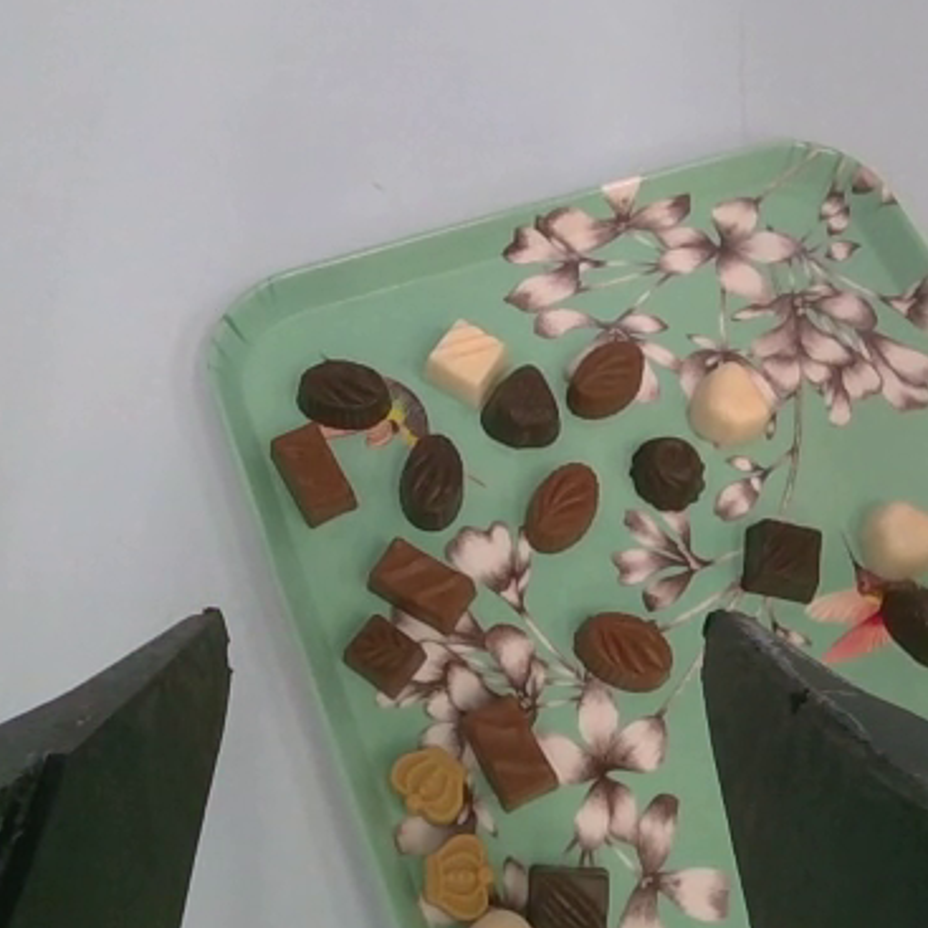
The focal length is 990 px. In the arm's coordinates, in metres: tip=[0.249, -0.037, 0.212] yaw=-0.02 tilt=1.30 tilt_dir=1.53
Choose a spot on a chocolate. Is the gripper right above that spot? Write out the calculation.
Chocolate: at (307, 466)
Spot straight below the gripper: (432, 807)
Offset right in the image ≈ -0.047 m
Offset up in the image ≈ 0.121 m
Image right, in the arm's axes = (cos(yaw), sin(yaw)) = (cos(-0.02), sin(-0.02)) = (1.000, -0.020)
Image up, in the arm's axes = (-sin(yaw), cos(yaw)) = (0.020, 1.000)
Move = offset right · image right + offset up · image up = -0.047 · (1.000, -0.020) + 0.121 · (0.020, 1.000) = (-0.045, 0.122) m
Target = tip + move = (0.249, -0.037) + (-0.045, 0.122) = (0.204, 0.085) m
Distance to move = √((-0.045)² + 0.122²) = 0.130 m
Lined up (within 0.02 m)? 0.130 ≥ 0.02, so no
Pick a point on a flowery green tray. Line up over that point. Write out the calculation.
Flowery green tray: at (775, 259)
Spot straight below the gripper: (432, 807)
Offset right in the image ≈ 0.149 m
Offset up in the image ≈ 0.235 m
Image right, in the arm's axes = (cos(yaw), sin(yaw)) = (cos(-0.02), sin(-0.02)) = (1.000, -0.020)
Image up, in the arm's axes = (-sin(yaw), cos(yaw)) = (0.020, 1.000)
Move = offset right · image right + offset up · image up = 0.149 · (1.000, -0.020) + 0.235 · (0.020, 1.000) = (0.154, 0.232) m
Target = tip + move = (0.249, -0.037) + (0.154, 0.232) = (0.403, 0.195) m
Distance to move = √(0.154² + 0.232²) = 0.278 m
Lined up already (within 0.02 m)? 0.278 ≥ 0.02, so no
